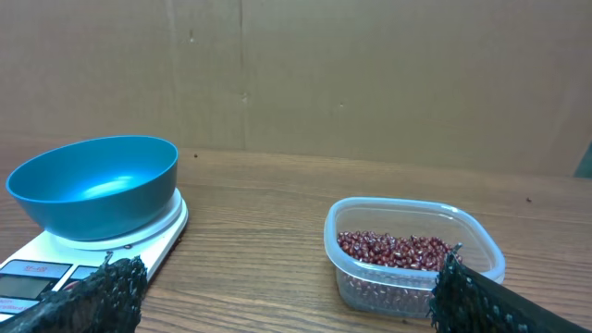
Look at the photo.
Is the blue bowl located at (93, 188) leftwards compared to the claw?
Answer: Yep
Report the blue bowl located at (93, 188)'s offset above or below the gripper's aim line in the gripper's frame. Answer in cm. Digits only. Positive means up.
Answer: -12.1
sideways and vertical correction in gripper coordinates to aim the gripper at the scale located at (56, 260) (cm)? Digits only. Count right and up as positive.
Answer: -24.9, -14.9
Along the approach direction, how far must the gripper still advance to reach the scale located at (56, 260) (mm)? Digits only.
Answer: 169
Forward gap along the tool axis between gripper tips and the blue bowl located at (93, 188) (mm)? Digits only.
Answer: 273
